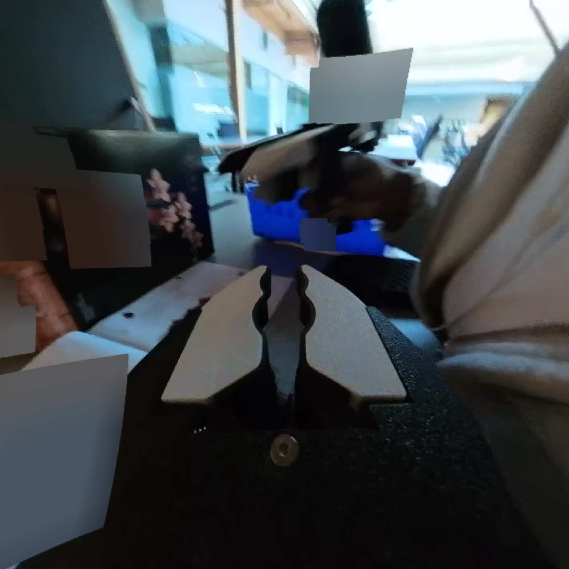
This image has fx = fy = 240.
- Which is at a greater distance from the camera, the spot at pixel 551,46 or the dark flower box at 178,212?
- the spot at pixel 551,46
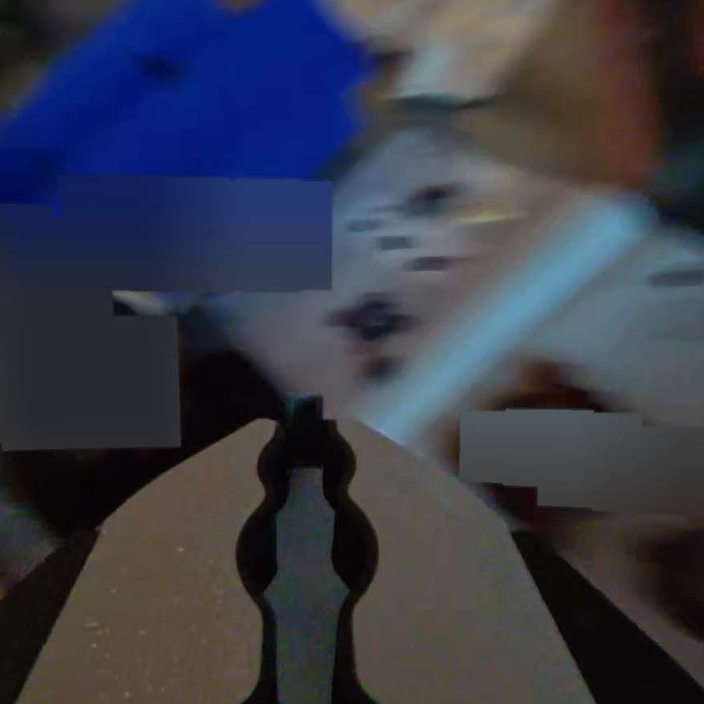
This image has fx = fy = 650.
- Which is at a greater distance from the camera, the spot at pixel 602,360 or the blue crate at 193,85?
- the blue crate at 193,85
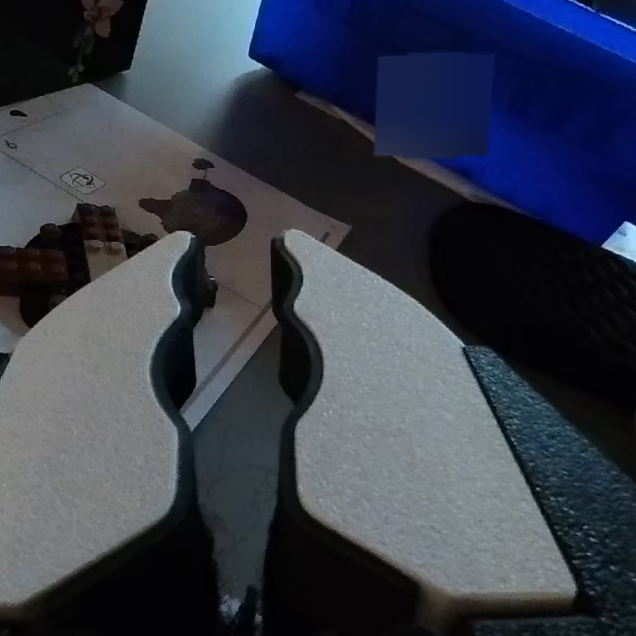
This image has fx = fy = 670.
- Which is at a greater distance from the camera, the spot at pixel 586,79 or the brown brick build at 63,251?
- the spot at pixel 586,79
